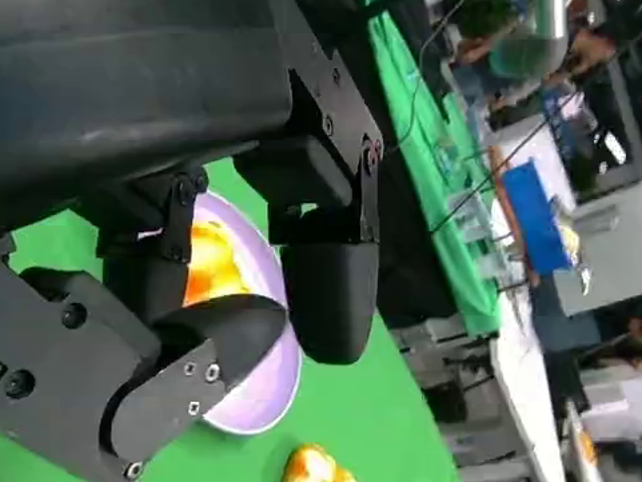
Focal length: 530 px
depth reading for the surface at (510,423) ... 127.3 cm.
Distance (the surface at (510,423), the surface at (377,342)) ... 75.0 cm.
the surface at (303,463) depth value ... 42.5 cm.
extra depth of the surface at (554,34) over the surface at (377,342) ... 58.3 cm.
